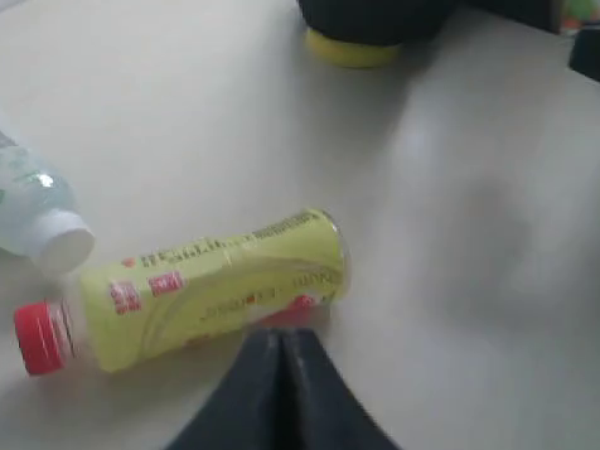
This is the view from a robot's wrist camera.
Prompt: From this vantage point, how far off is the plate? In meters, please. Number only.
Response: not in this picture

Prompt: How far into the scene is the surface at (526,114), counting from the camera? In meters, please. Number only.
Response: 0.610

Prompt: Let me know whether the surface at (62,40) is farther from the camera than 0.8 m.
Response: no

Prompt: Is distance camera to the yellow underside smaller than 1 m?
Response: yes

